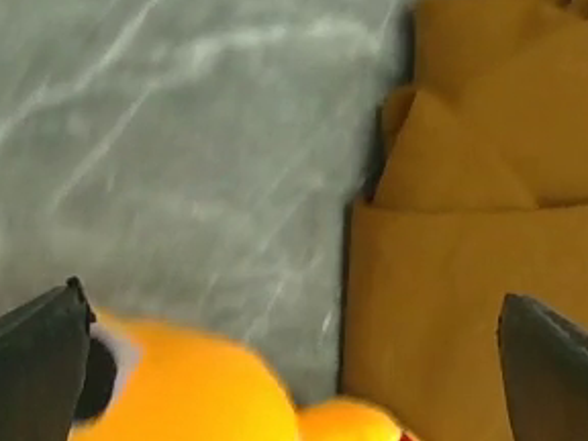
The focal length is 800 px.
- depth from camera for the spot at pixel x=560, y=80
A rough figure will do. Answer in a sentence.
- Looking through the camera, the spot at pixel x=560, y=80 is about 33 centimeters away.
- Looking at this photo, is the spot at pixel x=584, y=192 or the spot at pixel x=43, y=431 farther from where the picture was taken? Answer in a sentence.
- Of the spot at pixel x=584, y=192 and the spot at pixel x=43, y=431, the more remote from the camera is the spot at pixel x=584, y=192.
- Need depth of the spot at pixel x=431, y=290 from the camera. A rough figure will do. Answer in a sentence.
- The distance from the camera to the spot at pixel x=431, y=290 comes out to 34 centimeters.
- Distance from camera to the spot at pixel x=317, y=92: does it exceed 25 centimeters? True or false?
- true
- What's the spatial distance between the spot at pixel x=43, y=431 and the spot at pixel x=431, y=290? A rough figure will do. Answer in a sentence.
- Measured point to point, the spot at pixel x=43, y=431 and the spot at pixel x=431, y=290 are 24 centimeters apart.
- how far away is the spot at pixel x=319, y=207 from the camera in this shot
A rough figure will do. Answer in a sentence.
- Measured from the camera, the spot at pixel x=319, y=207 is 35 centimeters away.
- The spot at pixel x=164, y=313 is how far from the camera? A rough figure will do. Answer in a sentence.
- From where the picture was taken, the spot at pixel x=164, y=313 is about 32 centimeters away.
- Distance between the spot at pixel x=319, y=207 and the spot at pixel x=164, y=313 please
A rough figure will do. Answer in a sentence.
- As the crow flies, the spot at pixel x=319, y=207 to the spot at pixel x=164, y=313 is 8 centimeters.
